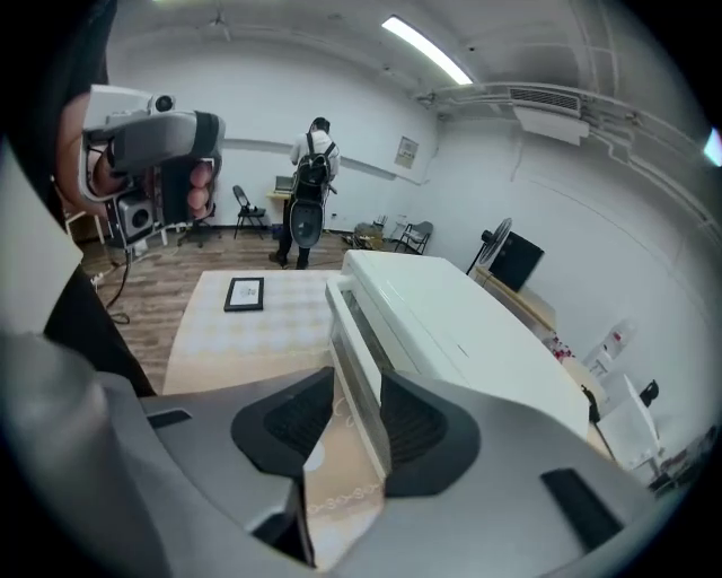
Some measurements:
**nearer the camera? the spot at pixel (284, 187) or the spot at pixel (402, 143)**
the spot at pixel (284, 187)

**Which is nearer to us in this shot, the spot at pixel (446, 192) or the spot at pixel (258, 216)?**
the spot at pixel (258, 216)

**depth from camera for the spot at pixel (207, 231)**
2.14 metres

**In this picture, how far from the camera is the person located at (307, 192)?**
1.32 metres

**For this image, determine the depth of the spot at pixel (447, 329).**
0.17 metres

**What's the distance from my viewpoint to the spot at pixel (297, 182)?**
1.27 metres

